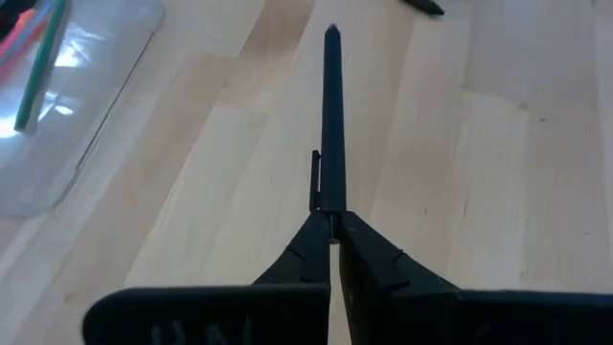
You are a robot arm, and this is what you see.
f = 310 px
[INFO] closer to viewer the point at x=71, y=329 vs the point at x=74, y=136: point at x=71, y=329
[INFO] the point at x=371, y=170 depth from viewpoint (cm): 21.6
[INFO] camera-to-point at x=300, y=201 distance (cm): 21.1
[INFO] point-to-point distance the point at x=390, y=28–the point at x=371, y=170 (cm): 14.0
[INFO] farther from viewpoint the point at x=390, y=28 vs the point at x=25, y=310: point at x=390, y=28
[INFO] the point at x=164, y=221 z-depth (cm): 21.3
